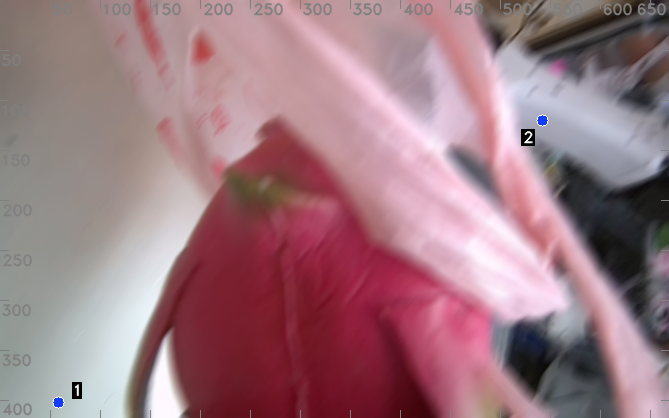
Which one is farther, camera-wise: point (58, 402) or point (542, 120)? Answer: Point (542, 120)
